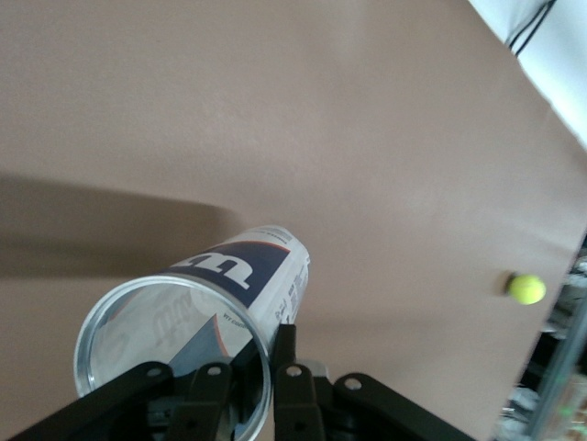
Point (46, 275) — depth?
~27.7 cm

Work out how far the can near (249, 277) is from the camera's viewpoint.
~16.6 cm

Can you tell me which is farther away, point (138, 323) or point (160, 66)?
point (160, 66)

